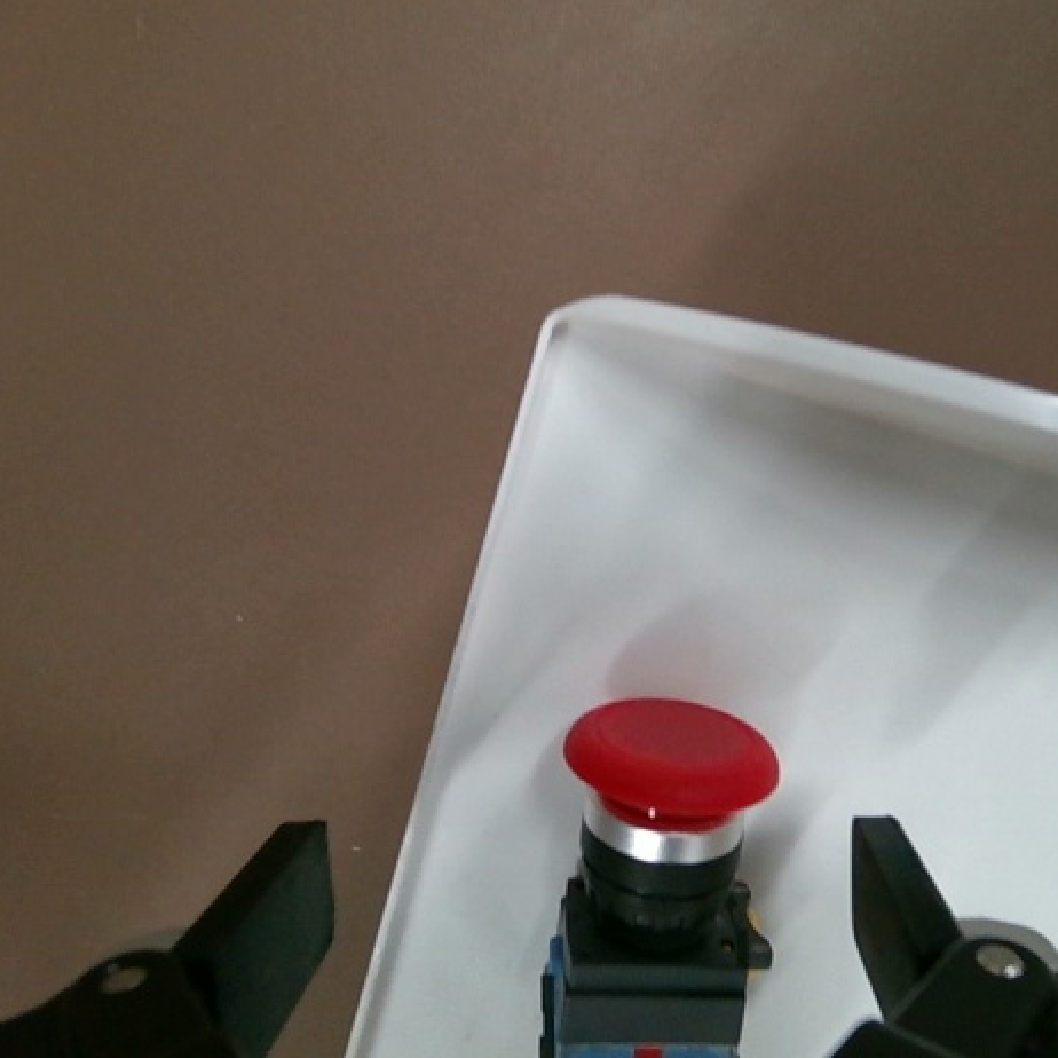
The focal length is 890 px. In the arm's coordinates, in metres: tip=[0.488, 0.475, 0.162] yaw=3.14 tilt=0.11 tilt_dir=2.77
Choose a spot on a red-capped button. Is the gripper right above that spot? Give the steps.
Red-capped button: at (672, 763)
Going straight down, the gripper lands at: (590, 832)
Gap right in the image ≈ 0.015 m
Gap up in the image ≈ 0.014 m
Image right, in the arm's axes = (cos(yaw), sin(yaw)) = (cos(3.14), sin(3.14)) = (-1.000, 0.002)
Image up, in the arm's axes = (-sin(yaw), cos(yaw)) = (-0.002, -1.000)
Move = gap right * image right + gap up * image up = 0.015 * (-1.000, 0.002) + 0.014 * (-0.002, -1.000) = (-0.015, -0.014) m
Target = tip + move = (0.488, 0.475) + (-0.015, -0.014) = (0.473, 0.461) m
Length of the move = sqrt((-0.015)^2 + (-0.014)^2) = 0.021 m
Lined up (within 0.02 m)? 0.021 >= 0.02, so no
